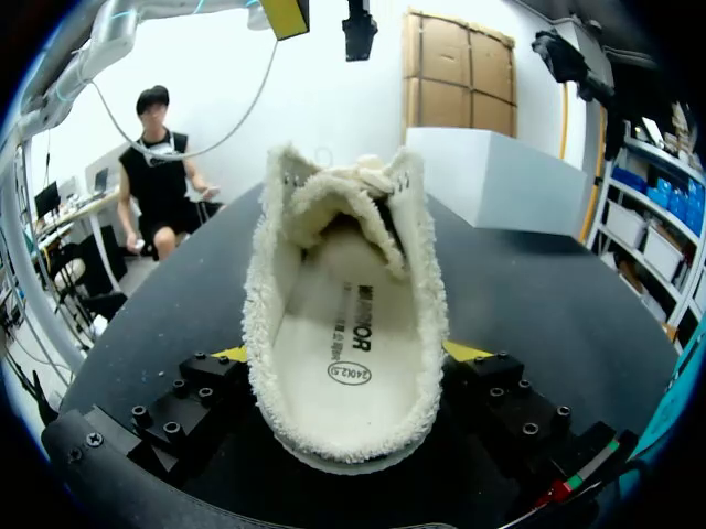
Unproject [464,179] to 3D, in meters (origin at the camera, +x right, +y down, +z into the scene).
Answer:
(0.173, -0.125, 0.315)

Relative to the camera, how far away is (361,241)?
0.487ft

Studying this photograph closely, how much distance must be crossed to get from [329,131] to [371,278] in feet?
4.721

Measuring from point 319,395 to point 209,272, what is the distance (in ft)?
0.552

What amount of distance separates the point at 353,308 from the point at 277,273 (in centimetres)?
4.4

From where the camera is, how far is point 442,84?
3.359 feet

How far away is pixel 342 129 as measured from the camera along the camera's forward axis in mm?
1304

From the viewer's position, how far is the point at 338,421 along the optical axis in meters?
0.062

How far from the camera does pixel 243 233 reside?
261 millimetres

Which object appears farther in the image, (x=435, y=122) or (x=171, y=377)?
(x=435, y=122)

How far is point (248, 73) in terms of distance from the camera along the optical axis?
105.0 centimetres

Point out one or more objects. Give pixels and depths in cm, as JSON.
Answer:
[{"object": "white insole", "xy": [332, 364], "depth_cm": 8.7}, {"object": "tongue", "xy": [370, 182], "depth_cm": 16.2}]

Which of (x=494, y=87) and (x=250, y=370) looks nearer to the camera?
(x=250, y=370)

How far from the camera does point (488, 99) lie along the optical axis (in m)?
1.044

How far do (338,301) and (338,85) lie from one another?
151.8 centimetres

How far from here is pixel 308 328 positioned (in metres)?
0.102

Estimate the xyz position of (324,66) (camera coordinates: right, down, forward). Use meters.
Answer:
(-0.172, -1.213, 1.084)

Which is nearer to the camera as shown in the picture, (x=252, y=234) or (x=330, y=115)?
(x=252, y=234)
